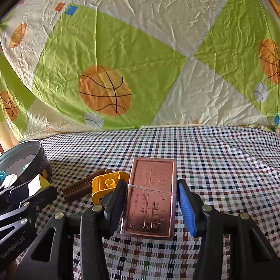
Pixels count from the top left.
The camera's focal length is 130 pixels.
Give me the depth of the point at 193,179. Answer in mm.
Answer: I'd say 202 mm.
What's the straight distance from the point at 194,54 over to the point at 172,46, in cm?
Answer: Best guess: 6.2 cm.
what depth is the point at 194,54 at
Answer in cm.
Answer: The point at 194,54 sits about 26.9 cm away.
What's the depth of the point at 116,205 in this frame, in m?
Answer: Roughly 0.082 m from the viewpoint.
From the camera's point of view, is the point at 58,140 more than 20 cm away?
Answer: Yes.
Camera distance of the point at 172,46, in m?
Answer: Somewhere near 0.267 m.
